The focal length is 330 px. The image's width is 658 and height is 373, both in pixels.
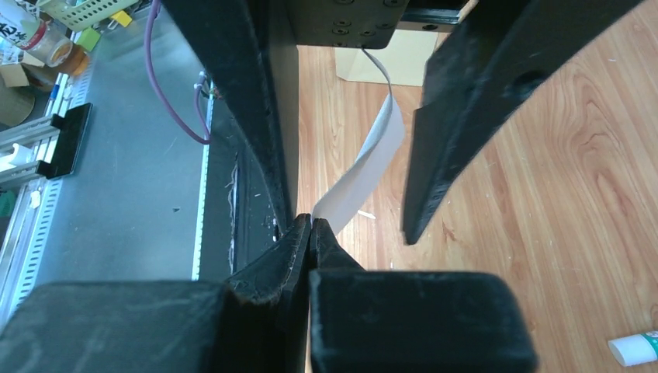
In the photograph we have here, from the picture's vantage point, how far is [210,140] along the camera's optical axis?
0.538 meters

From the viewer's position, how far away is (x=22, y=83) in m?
2.254

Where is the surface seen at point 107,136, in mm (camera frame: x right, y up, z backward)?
(-424, 94, -642)

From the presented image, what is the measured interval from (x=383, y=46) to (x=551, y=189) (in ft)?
0.998

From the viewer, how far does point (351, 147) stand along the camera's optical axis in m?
0.445

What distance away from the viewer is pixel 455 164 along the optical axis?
10.4cm

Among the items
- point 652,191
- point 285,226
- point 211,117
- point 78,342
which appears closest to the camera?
point 78,342

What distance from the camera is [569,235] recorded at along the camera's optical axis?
32.4 centimetres

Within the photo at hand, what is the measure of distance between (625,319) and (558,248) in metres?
0.073

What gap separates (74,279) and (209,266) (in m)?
0.267

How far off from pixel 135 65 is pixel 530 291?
0.793 meters

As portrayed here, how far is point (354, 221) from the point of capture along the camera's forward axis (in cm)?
40.5

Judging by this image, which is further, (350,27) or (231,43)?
(350,27)

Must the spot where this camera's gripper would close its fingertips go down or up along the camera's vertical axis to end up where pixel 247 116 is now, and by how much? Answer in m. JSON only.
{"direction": "up", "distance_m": 0.037}

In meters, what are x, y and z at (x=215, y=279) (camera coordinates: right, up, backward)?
(-0.147, -0.126, -0.442)

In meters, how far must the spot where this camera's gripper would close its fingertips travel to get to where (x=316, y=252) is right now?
0.049

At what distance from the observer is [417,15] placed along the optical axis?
0.407 feet

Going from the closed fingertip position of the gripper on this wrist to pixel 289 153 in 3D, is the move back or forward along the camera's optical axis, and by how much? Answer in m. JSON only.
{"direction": "back", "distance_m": 0.030}

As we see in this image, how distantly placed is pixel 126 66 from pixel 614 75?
0.831 metres

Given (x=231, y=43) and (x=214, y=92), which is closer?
(x=231, y=43)

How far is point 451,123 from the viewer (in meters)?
0.095

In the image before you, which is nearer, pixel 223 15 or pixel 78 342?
pixel 78 342

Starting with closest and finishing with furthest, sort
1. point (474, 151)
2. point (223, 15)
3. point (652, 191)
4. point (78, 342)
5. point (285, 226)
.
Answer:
point (78, 342), point (223, 15), point (474, 151), point (285, 226), point (652, 191)

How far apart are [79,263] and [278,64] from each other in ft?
2.041

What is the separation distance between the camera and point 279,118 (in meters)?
0.097

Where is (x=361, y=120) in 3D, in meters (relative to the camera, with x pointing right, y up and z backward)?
(0.048, 0.087, -0.455)

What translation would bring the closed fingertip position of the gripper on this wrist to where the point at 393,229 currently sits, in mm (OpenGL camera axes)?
(84, -34, -237)
